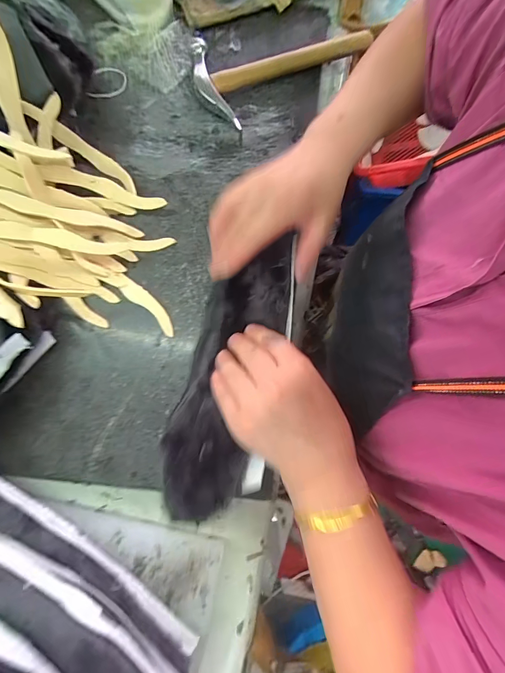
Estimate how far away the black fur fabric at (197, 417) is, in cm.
31.4
